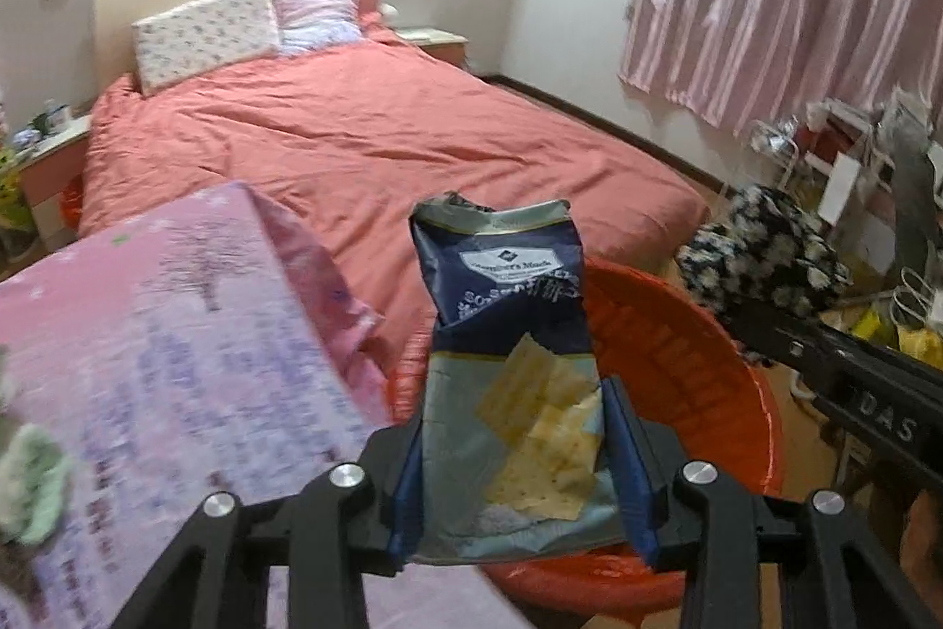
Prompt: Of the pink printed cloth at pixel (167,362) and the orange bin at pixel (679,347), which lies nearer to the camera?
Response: The pink printed cloth is the nearer one.

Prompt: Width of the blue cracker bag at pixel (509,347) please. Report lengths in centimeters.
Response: 4.2 centimeters wide.

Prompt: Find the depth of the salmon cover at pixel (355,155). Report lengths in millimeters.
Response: 1013 millimeters, roughly.

